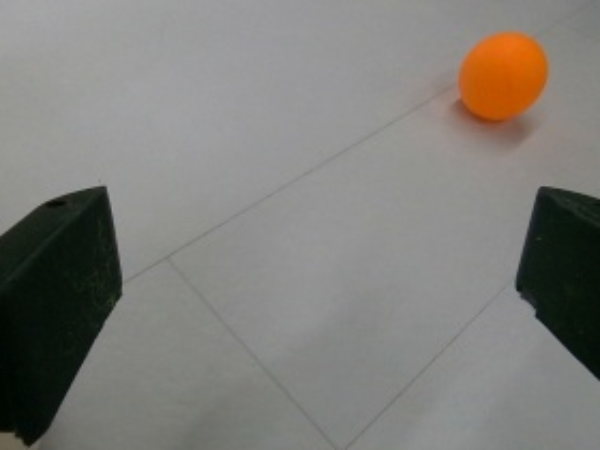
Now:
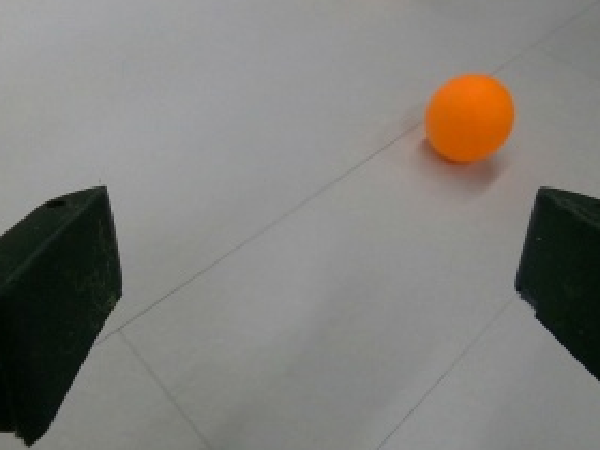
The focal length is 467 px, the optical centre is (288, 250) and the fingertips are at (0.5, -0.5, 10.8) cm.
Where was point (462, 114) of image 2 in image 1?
[496, 72]
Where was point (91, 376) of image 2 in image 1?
[142, 297]
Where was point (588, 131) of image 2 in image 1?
out of view
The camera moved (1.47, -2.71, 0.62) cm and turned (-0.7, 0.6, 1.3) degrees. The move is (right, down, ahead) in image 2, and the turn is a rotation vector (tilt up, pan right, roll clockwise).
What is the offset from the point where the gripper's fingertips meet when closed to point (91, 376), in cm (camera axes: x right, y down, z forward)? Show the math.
Match in image 1: (142, 297)
Lens distortion: small
With the camera's turn undone = (142, 297) rotated by (0.7, -0.6, -1.3) degrees = (138, 295)
Parallax in y = 295 - 376 = -81 px
Pixels from centre = 295 - 250 = 45 px
Depth = (focal length × move down - pixels from centre × move ahead) / parallax = (467 × (-2.71) - 45 × 0.62) / (-81) = (-1265.57 - 27.9) / (-81) = -1293.47 / (-81) = 16.0 cm
Right of the camera = (x - centre x) × depth / focal length = (91 - 288) × 16.0 / 467 = -6.7 cm
Down from the camera = (y - centre y) × depth / focal length = (376 - 250) × 16.0 / 467 = 4.3 cm
Offset = (right, down, depth) - fingertips = (-6.7, 4.3, 16.0) - (0.5, -0.5, 10.8) = (-7.2, 4.8, 5.2) cm
Between the fingers? no
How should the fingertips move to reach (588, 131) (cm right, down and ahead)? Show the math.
Match in image 1: out of view, so can't triangulate
Depth ≈ 25.4 cm
Right of the camera ≈ 16.5 cm
Down from the camera ≈ -6.6 cm
Offset = (right, down, depth) - fingertips = (16.5, -6.6, 25.4) - (0.5, -0.5, 10.8) = (16.0, -6.1, 14.6) cm
Between the fingers? no
